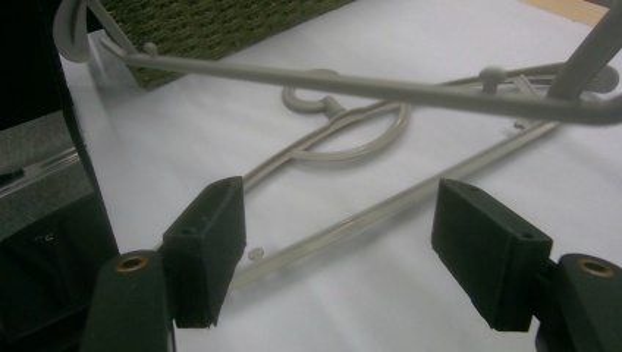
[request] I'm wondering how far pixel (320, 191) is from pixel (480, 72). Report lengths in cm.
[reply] Roughly 18.2 centimetres in a straight line.
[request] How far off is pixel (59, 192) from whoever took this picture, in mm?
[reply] That's 1144 millimetres.
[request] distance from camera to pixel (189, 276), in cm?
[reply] 6.9 centimetres.
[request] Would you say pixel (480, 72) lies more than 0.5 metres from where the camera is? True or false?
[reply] false
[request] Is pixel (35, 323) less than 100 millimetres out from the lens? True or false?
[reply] false
